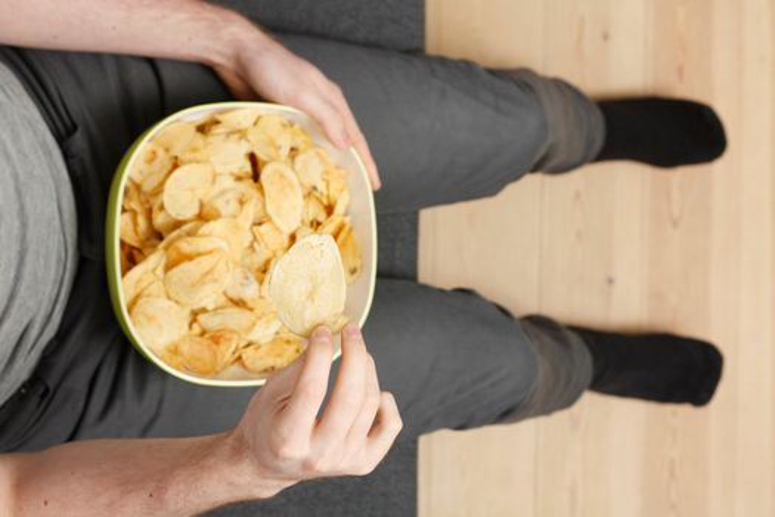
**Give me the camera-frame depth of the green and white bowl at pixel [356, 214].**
Approximately 45.0 in.

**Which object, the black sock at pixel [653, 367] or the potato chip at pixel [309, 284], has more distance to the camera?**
The black sock is further away.

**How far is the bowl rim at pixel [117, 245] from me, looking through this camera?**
41.4 in, roughly.

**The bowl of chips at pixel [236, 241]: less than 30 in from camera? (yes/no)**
no

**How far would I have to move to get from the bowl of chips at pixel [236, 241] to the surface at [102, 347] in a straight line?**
Estimated: 7.4 in.

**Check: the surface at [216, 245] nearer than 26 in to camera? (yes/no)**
no

